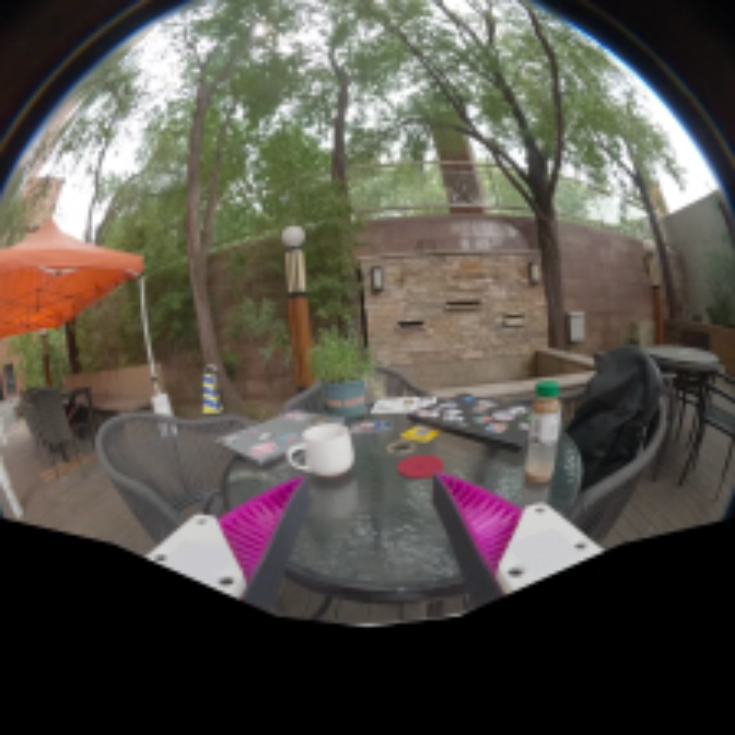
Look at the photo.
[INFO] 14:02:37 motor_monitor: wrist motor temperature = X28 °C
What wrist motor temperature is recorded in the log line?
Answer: The recorded wrist motor temperature is X28 °C.
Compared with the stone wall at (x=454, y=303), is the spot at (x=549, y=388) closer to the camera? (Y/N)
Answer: Y
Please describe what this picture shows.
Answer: The picture shows a gripper with two magenta and black fingers facing a round patio table that holds a white mug, a red disc, a bottle, a potted plant and sticker-covered items, with chairs, trees, a stone wall and an orange canopy beyond.
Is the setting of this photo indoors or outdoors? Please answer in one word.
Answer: Outdoors
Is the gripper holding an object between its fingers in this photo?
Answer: No, the gripper is not holding anything.
